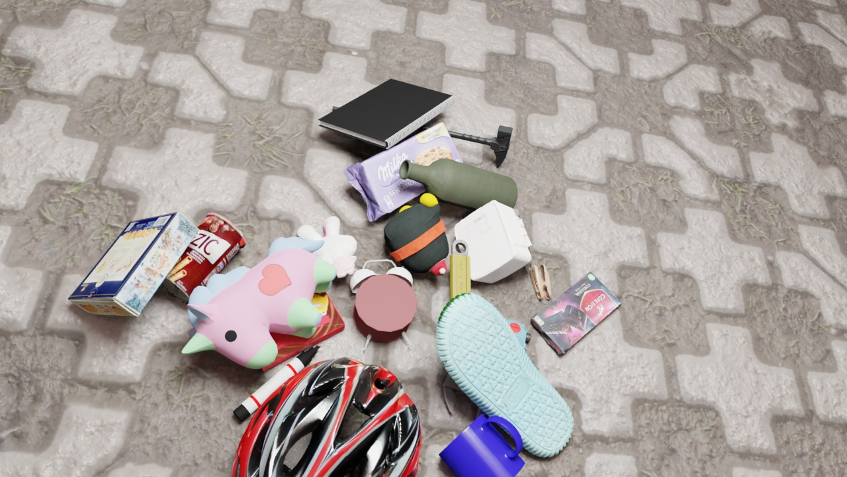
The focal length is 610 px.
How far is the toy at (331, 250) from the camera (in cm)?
94.3
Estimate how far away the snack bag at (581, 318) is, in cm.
98.2
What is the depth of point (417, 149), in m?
0.990
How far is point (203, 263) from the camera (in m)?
0.845
